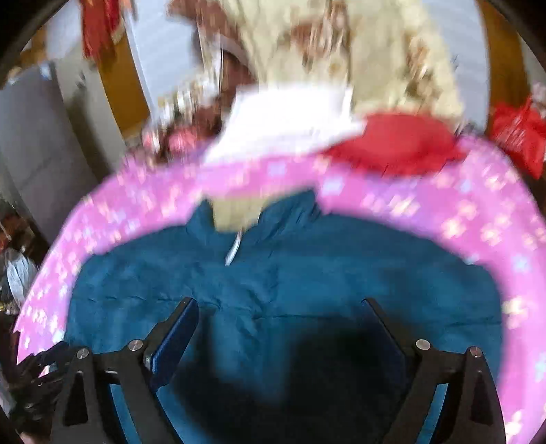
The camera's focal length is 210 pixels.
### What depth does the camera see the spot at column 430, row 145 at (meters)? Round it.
Approximately 0.38 meters

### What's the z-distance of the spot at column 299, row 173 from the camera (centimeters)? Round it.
Approximately 41 centimeters

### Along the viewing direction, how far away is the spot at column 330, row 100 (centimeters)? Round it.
Approximately 55 centimeters

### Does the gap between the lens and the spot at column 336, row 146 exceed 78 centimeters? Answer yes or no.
No

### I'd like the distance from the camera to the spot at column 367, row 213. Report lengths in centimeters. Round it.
Approximately 29 centimeters

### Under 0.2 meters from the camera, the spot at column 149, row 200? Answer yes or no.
No

